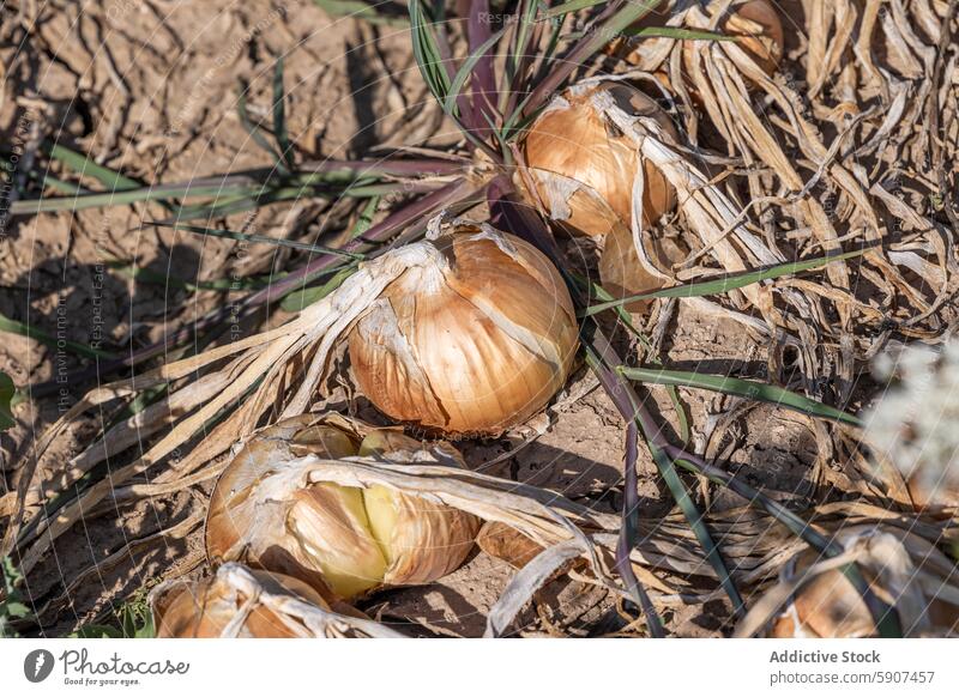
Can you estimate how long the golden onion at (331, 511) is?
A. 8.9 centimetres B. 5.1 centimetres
A
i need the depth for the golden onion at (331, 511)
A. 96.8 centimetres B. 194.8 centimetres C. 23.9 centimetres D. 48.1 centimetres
D
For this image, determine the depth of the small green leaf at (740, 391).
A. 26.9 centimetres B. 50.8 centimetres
B
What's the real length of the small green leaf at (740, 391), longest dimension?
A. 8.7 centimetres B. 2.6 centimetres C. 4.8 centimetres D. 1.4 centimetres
A
